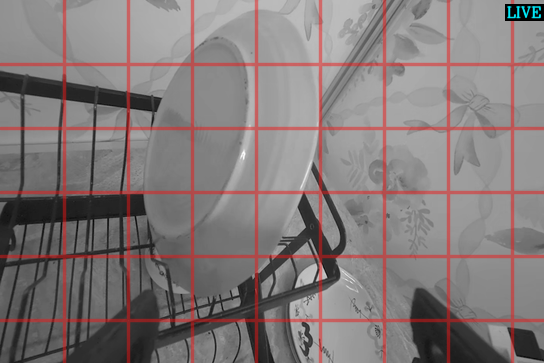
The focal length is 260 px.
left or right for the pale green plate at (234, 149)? left
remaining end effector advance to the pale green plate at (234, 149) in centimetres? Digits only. 7.0
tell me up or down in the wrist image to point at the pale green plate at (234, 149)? up
